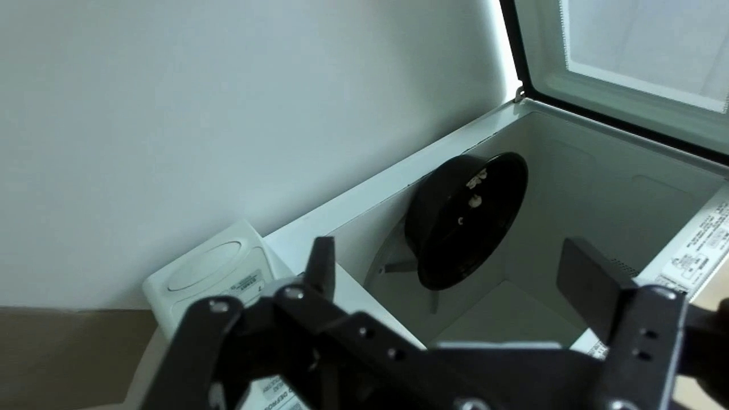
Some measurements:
Straight-line distance, the bowl at pixel (471,230) to the turntable at pixel (393,266): 4.5 in.
The true width of the bowl is 6.4 in.
The turntable appears at a camera distance of 20.5 in.
The depth of the bowl is 21.5 in.
